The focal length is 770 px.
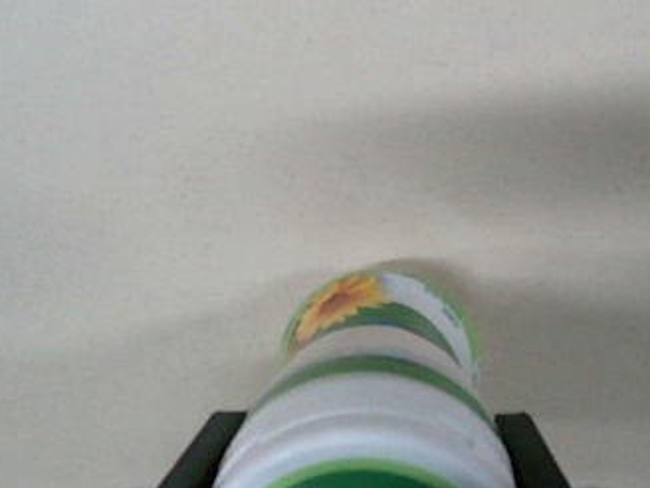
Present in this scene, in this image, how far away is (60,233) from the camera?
8.92 inches

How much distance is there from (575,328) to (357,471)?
11.5 cm

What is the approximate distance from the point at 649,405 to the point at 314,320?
0.349ft

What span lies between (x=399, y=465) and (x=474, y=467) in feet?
0.038

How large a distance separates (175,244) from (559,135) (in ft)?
0.364

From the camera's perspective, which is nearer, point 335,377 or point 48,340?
point 335,377

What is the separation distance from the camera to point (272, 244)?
218mm

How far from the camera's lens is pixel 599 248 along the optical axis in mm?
205

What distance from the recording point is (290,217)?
0.215 m

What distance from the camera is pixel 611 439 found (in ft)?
0.722

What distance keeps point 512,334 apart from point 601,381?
30 millimetres

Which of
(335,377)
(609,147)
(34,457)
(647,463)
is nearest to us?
(335,377)

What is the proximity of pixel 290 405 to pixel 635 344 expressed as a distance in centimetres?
12.3

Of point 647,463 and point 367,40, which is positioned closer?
point 367,40

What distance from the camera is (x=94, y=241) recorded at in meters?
0.226

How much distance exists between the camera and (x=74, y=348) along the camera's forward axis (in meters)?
0.236

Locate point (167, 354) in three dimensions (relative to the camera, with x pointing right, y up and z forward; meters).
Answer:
(-0.045, -0.031, 0.232)

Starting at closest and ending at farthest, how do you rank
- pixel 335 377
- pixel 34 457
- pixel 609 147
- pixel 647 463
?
pixel 335 377 < pixel 609 147 < pixel 647 463 < pixel 34 457

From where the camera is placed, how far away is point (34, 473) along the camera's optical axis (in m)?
0.250

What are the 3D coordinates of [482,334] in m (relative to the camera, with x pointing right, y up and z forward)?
(0.045, -0.026, 0.217)

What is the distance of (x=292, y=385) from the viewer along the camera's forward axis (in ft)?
0.456

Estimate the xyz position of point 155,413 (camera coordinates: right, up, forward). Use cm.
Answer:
(-4.9, -4.9, 23.9)
